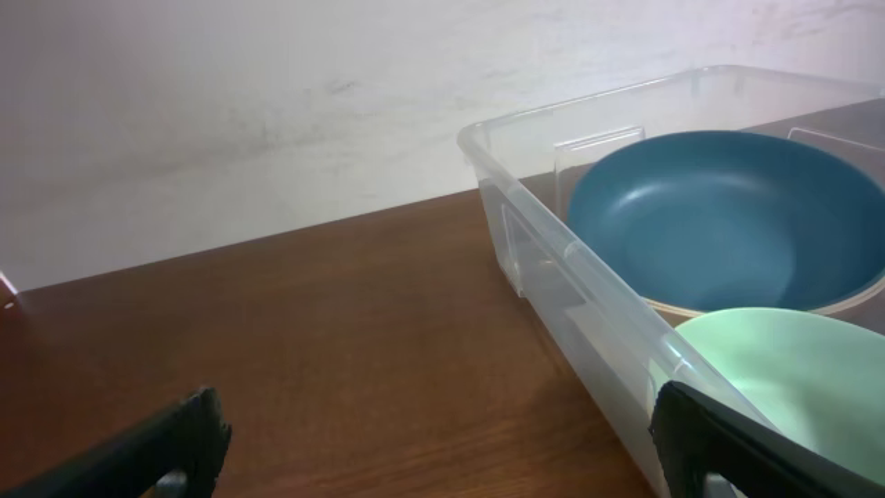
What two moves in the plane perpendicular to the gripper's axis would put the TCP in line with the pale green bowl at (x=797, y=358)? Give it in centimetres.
right: 18.6 centimetres, then down: 8.1 centimetres
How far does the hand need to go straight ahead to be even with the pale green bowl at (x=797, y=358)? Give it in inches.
4.5 inches
